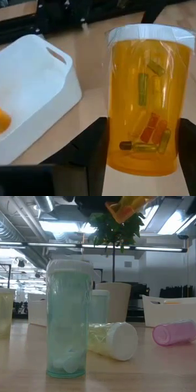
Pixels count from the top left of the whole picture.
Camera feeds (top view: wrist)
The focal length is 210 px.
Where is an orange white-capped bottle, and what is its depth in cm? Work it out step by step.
Pixel: (148, 98)
Edge pixels: (151, 24), (151, 176)
Apparent span = 176 - 24 = 152 px
True span ≈ 6.9 cm
Distance from the camera = focal length * true span / apparent span = 210 * 6.9 / 152 = 9.5 cm
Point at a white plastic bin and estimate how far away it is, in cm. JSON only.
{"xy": [6, 98], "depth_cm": 39.8}
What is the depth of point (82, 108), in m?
0.365
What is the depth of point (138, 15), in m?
0.515
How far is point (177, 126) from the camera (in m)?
0.100
